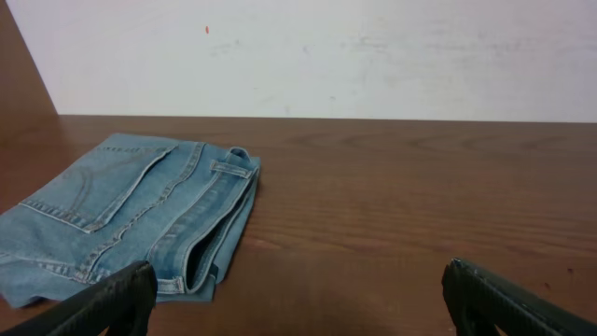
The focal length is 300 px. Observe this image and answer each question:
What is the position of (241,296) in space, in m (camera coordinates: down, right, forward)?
(0.116, -0.054, 0.274)

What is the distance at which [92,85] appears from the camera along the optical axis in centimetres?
60.0

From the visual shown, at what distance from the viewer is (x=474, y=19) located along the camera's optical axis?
1.669ft

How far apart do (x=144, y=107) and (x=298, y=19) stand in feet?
1.180

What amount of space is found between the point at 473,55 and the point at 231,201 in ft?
1.642

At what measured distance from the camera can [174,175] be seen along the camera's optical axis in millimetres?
341

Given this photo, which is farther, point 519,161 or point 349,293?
point 519,161

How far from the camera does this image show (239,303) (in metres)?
0.267

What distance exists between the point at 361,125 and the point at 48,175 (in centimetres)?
51.8

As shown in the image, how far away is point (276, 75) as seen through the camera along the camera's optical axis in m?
0.573

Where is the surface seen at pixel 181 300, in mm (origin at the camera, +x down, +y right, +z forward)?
(117, -106, 267)

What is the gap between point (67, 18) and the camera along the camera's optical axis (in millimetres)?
539

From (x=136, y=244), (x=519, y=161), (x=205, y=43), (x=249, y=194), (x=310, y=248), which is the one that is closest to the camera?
(x=136, y=244)

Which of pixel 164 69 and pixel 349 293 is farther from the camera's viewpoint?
pixel 164 69

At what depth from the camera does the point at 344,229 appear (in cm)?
34.8

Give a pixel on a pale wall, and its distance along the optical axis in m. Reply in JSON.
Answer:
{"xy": [308, 56], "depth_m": 0.553}

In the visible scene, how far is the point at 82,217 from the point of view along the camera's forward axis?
29.0cm

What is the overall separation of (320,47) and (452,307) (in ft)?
1.715
